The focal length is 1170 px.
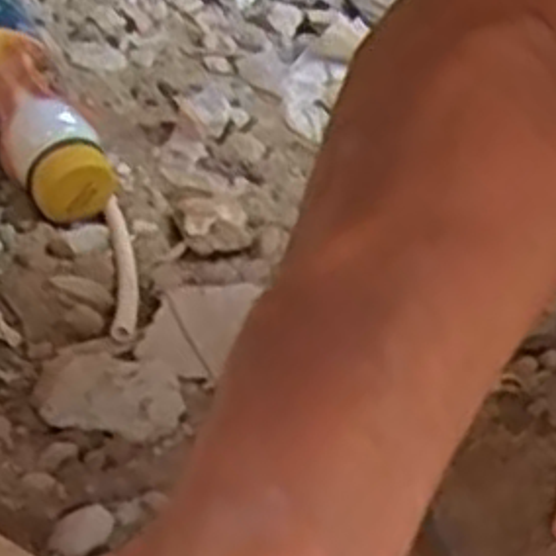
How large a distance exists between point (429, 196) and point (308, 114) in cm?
45.5

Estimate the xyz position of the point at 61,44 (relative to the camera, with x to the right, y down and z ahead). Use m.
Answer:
(-0.133, -0.143, 0.734)

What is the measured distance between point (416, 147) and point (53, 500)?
22.8 centimetres

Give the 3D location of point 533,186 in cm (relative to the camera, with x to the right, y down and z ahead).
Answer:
(6.0, -2.1, 28.2)

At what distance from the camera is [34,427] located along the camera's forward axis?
467 mm

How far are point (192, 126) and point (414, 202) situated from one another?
16.65 inches

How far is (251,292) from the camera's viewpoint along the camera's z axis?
554 millimetres

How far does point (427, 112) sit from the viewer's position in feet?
0.895

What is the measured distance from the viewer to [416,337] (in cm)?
22.5

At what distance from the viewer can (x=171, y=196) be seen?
24.48 inches

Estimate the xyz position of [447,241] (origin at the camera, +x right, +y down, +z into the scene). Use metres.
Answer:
(0.036, -0.007, 0.251)

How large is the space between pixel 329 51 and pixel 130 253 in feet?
0.832

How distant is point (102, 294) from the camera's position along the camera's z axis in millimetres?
537

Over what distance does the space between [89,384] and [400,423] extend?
0.909 ft

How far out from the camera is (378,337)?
216mm

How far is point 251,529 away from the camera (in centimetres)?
16.0

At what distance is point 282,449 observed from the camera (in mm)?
180
